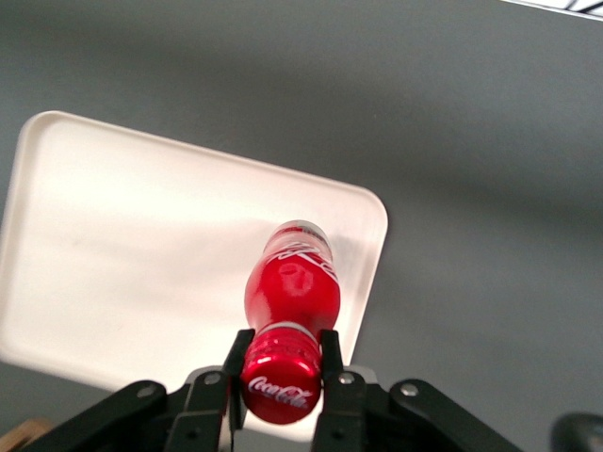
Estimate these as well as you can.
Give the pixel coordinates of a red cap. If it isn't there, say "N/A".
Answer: (281, 386)
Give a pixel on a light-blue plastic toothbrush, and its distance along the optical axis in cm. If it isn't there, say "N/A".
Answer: N/A
